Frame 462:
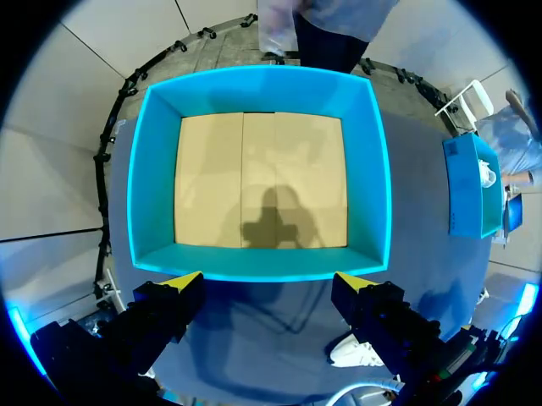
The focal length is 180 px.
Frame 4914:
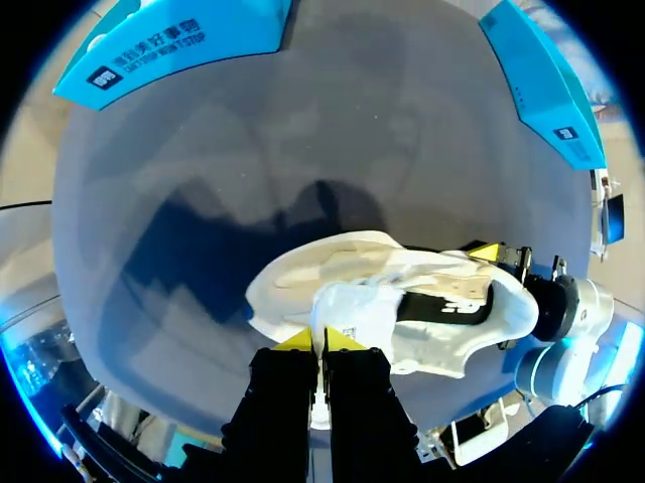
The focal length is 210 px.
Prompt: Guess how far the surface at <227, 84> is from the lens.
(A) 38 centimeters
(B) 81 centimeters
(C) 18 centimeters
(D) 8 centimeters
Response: (C)

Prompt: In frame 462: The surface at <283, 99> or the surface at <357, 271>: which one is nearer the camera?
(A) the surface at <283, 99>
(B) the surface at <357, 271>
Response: (B)

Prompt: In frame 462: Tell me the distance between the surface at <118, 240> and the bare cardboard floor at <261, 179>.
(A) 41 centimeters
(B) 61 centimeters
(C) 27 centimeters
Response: (A)

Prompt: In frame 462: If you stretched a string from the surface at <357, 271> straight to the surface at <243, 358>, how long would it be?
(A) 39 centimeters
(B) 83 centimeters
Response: (A)

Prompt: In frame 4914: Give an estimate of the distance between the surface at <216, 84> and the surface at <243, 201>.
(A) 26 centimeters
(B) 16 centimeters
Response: (B)

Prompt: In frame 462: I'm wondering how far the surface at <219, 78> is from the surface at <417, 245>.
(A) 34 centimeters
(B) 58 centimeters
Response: (B)

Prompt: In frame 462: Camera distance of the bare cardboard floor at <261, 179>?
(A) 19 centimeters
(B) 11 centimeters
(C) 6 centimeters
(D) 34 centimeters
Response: (D)

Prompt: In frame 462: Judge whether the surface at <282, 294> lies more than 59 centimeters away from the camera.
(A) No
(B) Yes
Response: (A)

